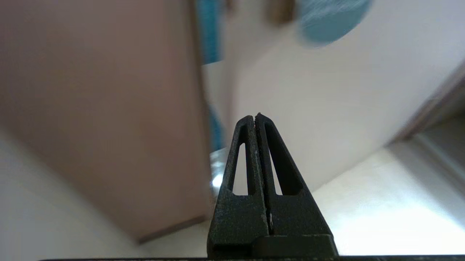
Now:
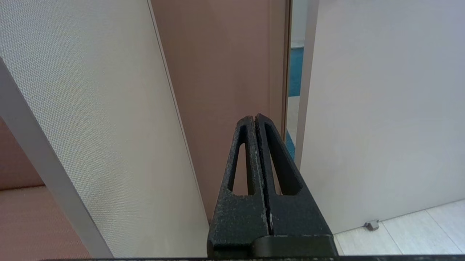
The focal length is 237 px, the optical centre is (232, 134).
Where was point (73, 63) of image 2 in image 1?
out of view
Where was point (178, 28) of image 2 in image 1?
[30, 75]
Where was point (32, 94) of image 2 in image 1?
out of view
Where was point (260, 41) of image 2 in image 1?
[161, 70]
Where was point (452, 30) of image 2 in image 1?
[364, 50]
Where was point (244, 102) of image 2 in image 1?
[157, 135]
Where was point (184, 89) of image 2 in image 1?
[71, 141]
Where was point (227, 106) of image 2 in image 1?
[137, 144]
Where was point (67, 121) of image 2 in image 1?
out of view
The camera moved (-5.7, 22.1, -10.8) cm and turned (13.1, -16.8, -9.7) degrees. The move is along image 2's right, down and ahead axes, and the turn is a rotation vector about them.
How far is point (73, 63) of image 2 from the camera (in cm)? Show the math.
Match in image 1: out of view, so can't triangulate
Depth ≈ 19.9 cm
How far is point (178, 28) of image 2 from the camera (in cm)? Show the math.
Match in image 1: (30, 75)
Lens distortion: small
Corrected for the turn = (30, 75) rotated by (-13.1, 16.8, 9.7) degrees = (139, 114)
Parallax in y = 114 - 28 = 86 px
Pixels from centre = 114 - 134 = -20 px
Depth = (focal length × move down - pixels from centre × move ahead) / parallax = (237 × 22.1 - (-20) × (-10.8)) / 86 = (5237.7 - 216) / 86 = 5021.7 / 86 = 58.4 cm
